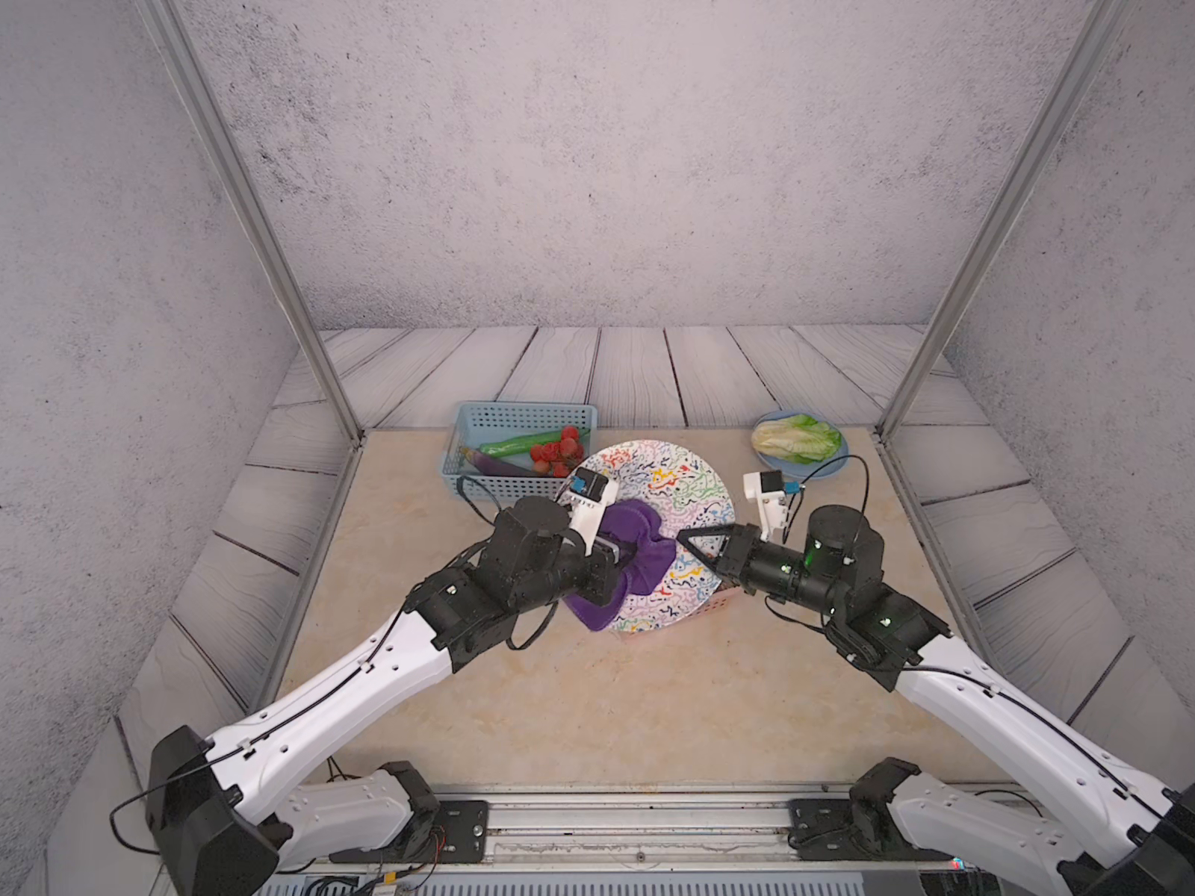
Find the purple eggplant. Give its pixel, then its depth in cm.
(488, 462), 116.1 cm
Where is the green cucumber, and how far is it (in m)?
(567, 434), 1.169 m
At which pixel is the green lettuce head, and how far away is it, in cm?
(805, 439), 113.1 cm
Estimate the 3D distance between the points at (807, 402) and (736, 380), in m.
0.18
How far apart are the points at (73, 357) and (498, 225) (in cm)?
59.5
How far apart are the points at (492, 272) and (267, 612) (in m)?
0.70
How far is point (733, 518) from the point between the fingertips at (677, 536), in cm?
7.2
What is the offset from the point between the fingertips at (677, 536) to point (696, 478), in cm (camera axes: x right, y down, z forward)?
2.8, -7.2, 2.4
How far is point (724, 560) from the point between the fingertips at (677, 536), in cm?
9.3
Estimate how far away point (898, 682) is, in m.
0.53
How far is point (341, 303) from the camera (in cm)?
104.1
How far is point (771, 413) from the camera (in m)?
1.23
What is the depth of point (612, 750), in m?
0.82
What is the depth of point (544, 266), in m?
0.99
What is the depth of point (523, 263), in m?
0.99
